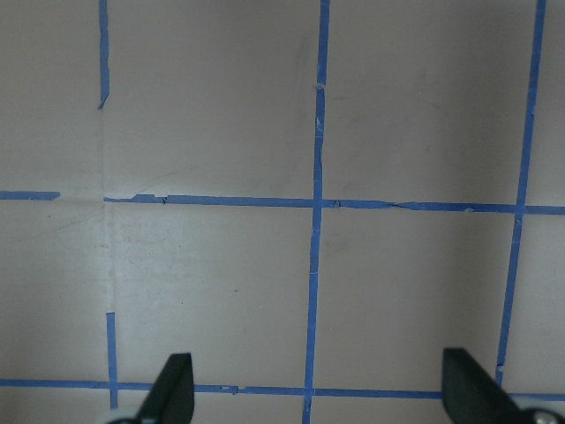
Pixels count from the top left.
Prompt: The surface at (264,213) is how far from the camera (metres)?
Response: 0.482m

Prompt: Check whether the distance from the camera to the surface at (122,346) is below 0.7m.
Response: yes

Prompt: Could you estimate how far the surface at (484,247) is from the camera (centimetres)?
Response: 48.8cm

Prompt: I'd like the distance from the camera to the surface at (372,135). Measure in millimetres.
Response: 468mm

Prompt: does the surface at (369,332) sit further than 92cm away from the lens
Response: no

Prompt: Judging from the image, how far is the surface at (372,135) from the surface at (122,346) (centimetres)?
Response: 39.8cm

